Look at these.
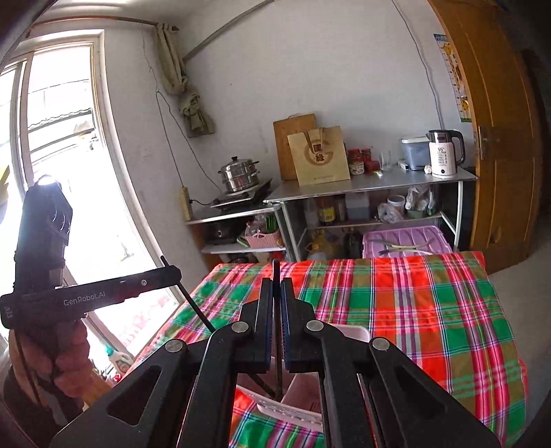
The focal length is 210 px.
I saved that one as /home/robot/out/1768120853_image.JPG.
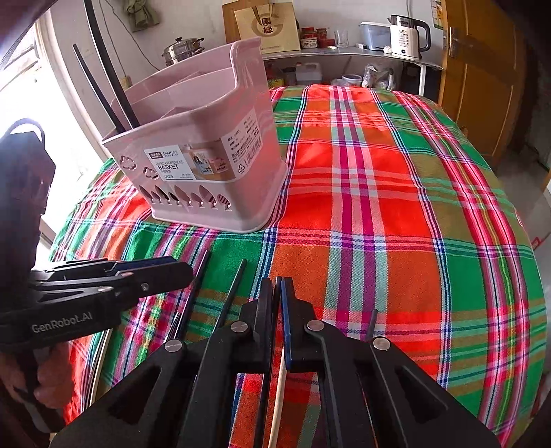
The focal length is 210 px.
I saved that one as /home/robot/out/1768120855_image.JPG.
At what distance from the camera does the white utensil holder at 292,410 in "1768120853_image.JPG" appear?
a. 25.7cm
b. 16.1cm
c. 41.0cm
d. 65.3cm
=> b. 16.1cm
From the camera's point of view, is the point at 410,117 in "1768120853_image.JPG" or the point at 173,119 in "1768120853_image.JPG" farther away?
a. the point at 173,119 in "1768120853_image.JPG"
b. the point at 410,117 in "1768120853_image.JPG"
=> a. the point at 173,119 in "1768120853_image.JPG"
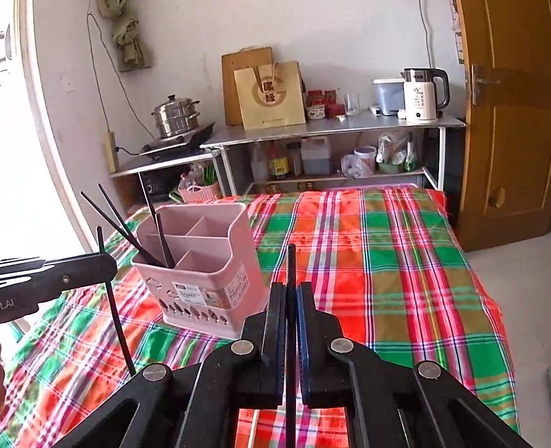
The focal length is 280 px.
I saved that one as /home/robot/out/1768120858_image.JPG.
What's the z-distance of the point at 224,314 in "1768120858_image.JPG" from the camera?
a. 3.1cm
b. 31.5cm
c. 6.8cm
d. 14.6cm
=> b. 31.5cm
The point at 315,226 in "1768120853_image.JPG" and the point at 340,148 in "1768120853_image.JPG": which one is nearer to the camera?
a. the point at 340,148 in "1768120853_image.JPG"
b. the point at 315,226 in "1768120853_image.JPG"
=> a. the point at 340,148 in "1768120853_image.JPG"
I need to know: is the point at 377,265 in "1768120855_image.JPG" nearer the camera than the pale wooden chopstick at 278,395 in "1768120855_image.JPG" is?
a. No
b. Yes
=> a. No
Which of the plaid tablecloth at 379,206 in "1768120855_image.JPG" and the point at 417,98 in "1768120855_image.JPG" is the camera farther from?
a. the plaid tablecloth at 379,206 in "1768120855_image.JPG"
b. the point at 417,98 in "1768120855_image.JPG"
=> b. the point at 417,98 in "1768120855_image.JPG"
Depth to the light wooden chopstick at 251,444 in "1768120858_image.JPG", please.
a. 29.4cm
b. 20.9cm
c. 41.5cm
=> b. 20.9cm
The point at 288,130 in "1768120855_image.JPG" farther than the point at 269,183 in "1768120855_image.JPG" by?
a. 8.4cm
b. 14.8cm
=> a. 8.4cm
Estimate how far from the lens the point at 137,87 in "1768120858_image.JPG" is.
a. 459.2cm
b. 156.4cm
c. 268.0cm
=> b. 156.4cm
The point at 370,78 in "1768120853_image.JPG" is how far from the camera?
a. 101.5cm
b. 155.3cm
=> a. 101.5cm
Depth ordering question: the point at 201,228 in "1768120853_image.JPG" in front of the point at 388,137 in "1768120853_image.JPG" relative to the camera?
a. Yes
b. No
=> b. No
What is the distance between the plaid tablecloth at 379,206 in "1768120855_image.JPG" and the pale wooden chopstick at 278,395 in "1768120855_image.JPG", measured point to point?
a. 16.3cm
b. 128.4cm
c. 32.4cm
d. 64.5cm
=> a. 16.3cm
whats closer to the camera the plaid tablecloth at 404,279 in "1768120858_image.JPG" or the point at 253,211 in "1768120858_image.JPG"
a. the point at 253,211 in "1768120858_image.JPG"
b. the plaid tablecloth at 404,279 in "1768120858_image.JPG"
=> b. the plaid tablecloth at 404,279 in "1768120858_image.JPG"
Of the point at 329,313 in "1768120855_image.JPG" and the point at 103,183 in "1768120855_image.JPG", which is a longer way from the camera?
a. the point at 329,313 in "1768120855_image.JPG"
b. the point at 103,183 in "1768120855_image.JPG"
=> b. the point at 103,183 in "1768120855_image.JPG"
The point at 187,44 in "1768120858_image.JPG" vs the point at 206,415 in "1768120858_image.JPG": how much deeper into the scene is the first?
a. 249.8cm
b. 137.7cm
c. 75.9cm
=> b. 137.7cm
